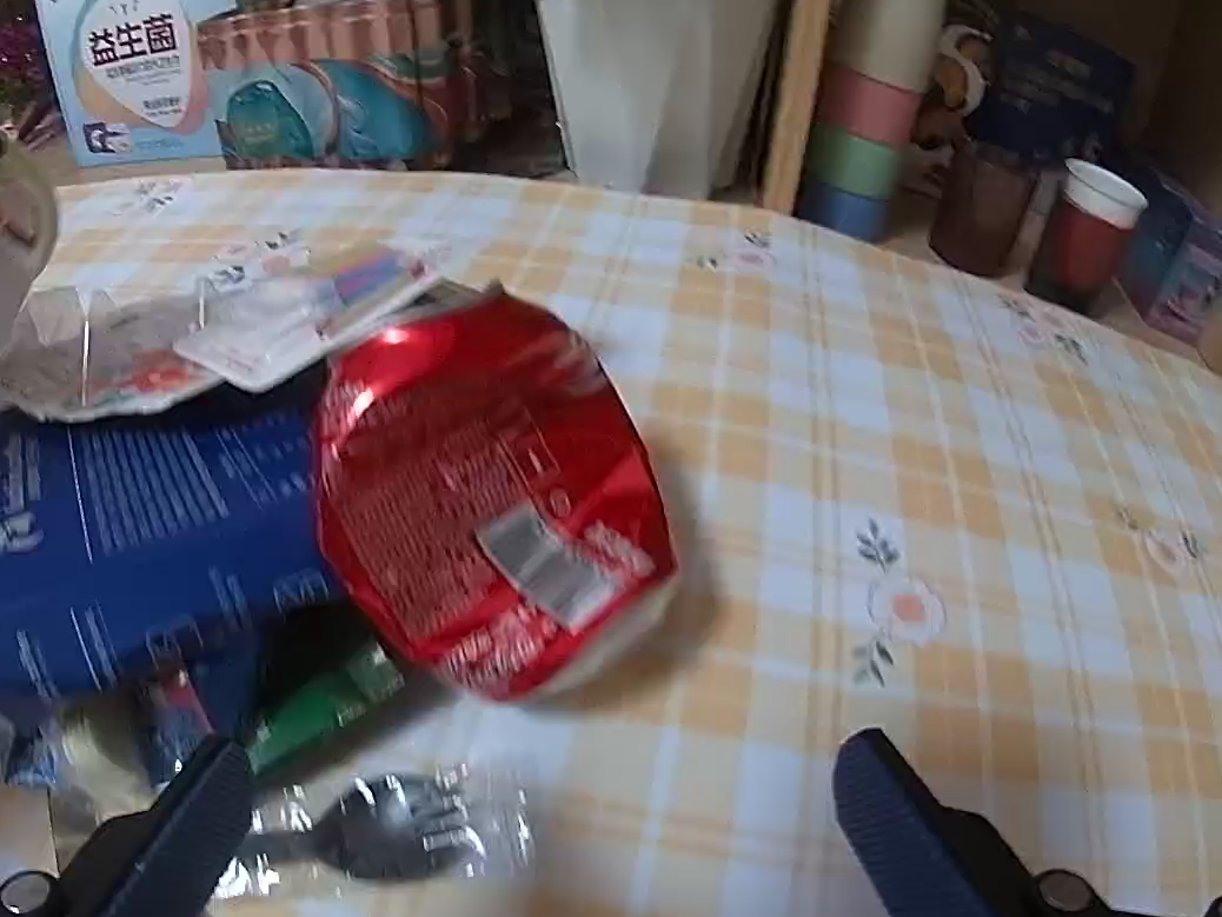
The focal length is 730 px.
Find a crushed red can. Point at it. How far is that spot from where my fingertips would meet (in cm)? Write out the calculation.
Where the fingertips would meet: at (552, 740), depth ≈ 12.9 cm
Crushed red can: at (490, 510), depth ≈ 18.4 cm
Forward = object depth − fingertip depth = 18.4 − 12.9 = 5.5 cm
Right of the fingertips ≈ -1.5 cm
Down from the fingertips ≈ -4.4 cm
Straight-line distance = √(forward² + right² + down²) = √(5.5² + (-1.5)² + (-4.4)²) = 7.2 cm
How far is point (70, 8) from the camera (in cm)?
44.4
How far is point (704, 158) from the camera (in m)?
0.436
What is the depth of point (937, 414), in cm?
29.4
